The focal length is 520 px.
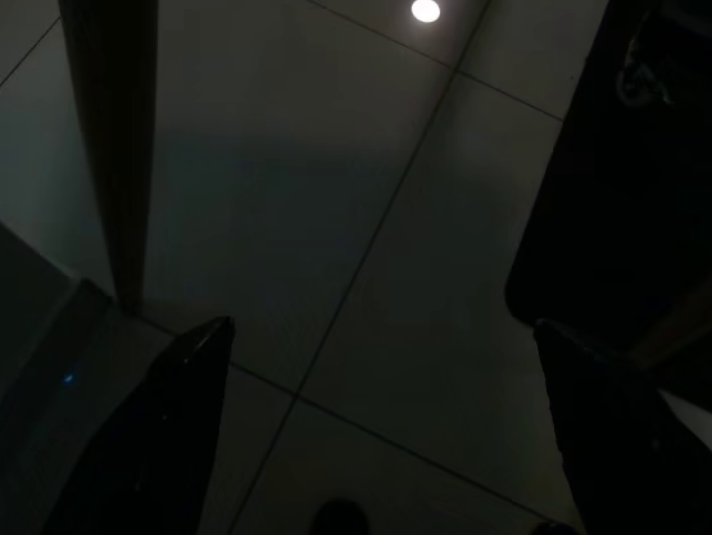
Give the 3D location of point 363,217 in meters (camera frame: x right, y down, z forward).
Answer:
(0.011, -0.075, 0.769)

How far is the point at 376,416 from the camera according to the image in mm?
657

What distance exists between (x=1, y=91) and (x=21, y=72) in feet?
0.14

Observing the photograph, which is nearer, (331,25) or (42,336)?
(42,336)

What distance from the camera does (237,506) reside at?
599 mm

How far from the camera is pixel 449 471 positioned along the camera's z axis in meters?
0.65

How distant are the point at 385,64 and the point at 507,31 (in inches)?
9.11

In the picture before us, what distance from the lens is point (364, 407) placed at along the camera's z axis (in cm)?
65.8

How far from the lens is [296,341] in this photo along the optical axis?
0.68 metres

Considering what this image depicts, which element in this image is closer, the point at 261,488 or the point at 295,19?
the point at 261,488

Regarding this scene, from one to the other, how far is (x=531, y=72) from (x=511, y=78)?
4.1 centimetres

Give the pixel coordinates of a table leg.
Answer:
(112, 121)

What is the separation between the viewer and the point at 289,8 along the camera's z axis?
33.90 inches

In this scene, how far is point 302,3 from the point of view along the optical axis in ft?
2.85

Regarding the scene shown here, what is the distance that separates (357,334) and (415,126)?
0.36m

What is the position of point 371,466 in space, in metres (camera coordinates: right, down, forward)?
(0.019, 0.252, 0.643)

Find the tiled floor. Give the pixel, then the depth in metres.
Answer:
(361,223), 0.764 metres

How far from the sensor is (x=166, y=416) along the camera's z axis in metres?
0.08
